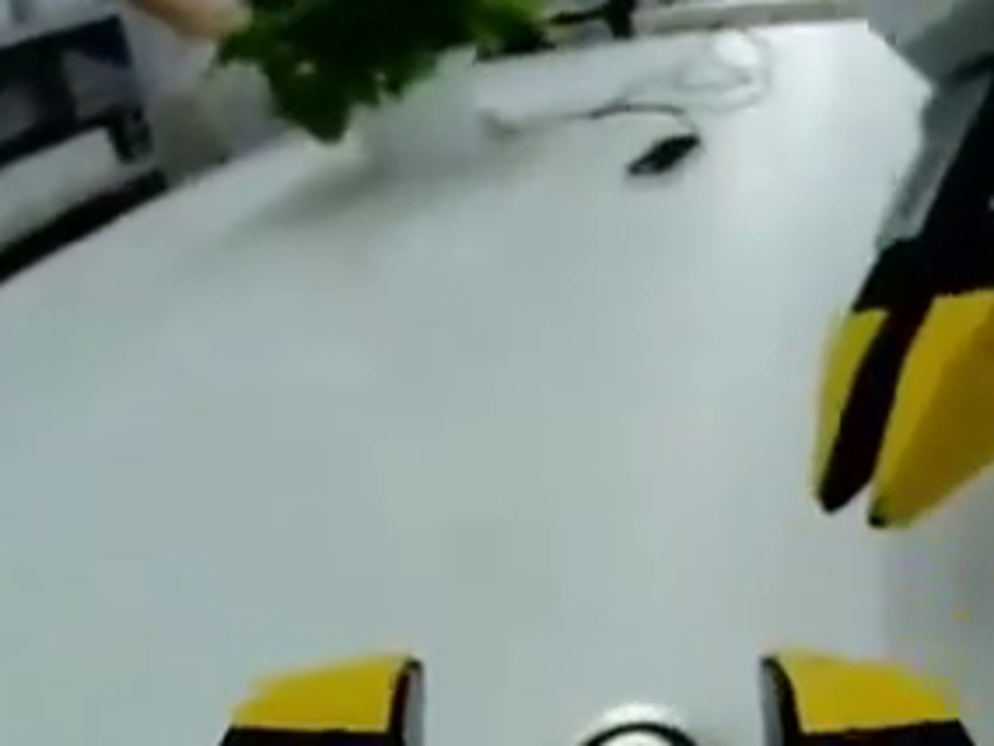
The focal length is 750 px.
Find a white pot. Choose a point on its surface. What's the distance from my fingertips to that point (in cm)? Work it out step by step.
Where the fingertips would meet: pixel (600, 664), depth ≈ 11.6 cm
White pot: pixel (425, 131), depth ≈ 76.5 cm
Ahead = object depth - fingertip depth = 76.5 - 11.6 = 64.9 cm
Right of the fingertips ≈ -16.8 cm
Down from the fingertips ≈ -25.5 cm
Total distance = √(ahead² + right² + down²) = √(64.9² + (-16.8)² + (-25.5)²) = 71.7 cm
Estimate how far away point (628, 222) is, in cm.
52.9
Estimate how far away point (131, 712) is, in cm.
18.6
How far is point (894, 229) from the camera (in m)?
0.18
